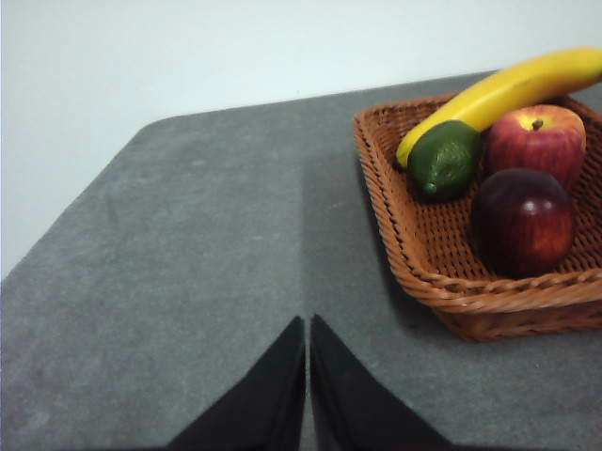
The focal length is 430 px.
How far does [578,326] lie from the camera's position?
24.1cm

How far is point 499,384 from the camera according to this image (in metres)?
0.229

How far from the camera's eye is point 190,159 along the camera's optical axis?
0.555 meters

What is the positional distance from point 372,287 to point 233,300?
0.102 metres

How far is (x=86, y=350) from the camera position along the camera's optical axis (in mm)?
292

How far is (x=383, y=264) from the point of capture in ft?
1.061

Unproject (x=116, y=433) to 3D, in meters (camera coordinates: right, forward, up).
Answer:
(-0.106, 0.237, -0.115)

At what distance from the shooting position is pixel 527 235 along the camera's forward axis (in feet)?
0.830

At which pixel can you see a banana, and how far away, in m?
[499, 94], 0.382 m

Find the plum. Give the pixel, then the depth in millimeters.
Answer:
[524,223], 252 millimeters

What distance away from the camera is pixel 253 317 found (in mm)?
297

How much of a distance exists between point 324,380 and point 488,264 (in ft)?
0.776

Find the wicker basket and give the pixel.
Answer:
(428, 272)

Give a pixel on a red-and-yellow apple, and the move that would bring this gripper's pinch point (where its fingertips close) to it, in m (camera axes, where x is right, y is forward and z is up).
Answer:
(536, 141), offset (0.160, 0.179, 0.089)

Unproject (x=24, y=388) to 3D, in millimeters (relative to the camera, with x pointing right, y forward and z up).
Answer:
(-180, 272, -104)

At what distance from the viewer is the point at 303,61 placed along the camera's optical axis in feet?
2.206

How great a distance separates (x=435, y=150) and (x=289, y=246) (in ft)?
0.466

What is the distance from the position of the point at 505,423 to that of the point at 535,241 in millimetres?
104

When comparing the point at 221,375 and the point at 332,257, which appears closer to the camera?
the point at 221,375

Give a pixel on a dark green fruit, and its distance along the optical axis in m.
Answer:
(444, 158), 0.337 m

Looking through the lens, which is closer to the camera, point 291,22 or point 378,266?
point 378,266

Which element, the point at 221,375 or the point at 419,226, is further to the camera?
the point at 419,226
